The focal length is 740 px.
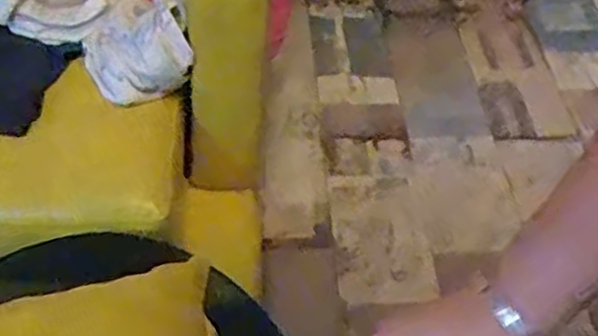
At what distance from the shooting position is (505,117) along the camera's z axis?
1.482 meters

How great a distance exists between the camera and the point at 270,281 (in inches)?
46.26

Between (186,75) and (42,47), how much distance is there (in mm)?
188

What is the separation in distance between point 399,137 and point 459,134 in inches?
4.43

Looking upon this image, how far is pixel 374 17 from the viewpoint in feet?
5.344

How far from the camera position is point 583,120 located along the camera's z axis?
149.4cm

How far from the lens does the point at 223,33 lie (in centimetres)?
85.3

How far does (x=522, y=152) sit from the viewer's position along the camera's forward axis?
1.414 metres

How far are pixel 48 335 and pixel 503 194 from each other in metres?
0.991

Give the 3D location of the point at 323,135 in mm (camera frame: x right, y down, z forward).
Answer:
(45, -62, 1433)

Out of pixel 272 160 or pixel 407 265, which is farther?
pixel 272 160

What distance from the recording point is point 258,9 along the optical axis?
846 mm

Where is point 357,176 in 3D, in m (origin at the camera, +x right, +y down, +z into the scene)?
(0.105, 0.016, 1.365)

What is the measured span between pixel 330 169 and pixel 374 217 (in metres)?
0.123

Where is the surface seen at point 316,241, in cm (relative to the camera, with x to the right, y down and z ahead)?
(2.7, 12.2, 123.3)

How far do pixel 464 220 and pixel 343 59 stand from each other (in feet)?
1.682

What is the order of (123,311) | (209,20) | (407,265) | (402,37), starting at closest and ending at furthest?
(123,311) → (209,20) → (407,265) → (402,37)

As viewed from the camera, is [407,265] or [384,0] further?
[384,0]

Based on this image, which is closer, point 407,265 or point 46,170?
point 46,170

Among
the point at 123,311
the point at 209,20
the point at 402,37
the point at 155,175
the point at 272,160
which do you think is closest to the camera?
the point at 123,311

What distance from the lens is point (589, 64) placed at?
61.50 inches

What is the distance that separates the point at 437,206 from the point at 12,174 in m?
0.776

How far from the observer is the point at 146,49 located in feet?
2.746
